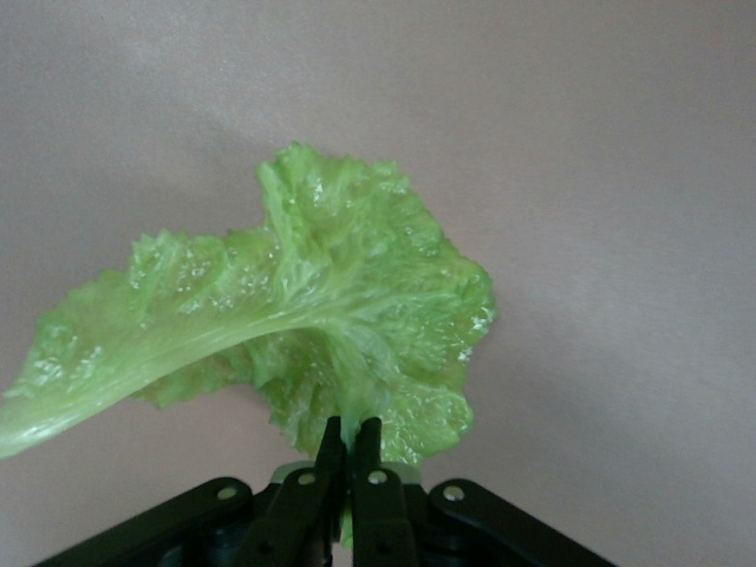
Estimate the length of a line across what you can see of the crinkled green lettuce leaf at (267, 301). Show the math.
Real size ≈ 13.7 cm
Endpoints: (65, 298), (492, 306)
Apparent size = √((492 - 65)² + (306 - 298)²) = 427 px
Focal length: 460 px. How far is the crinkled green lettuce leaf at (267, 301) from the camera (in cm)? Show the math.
Depth = focal length × real size / apparent size = 460 × 13.7 / 427 = 14.8 cm
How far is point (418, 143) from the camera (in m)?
0.20
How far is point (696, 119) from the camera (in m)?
0.21
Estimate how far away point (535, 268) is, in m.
0.21
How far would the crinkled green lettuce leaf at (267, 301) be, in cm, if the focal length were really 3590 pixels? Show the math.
Depth = focal length × real size / apparent size = 3590 × 13.7 / 427 = 115.2 cm
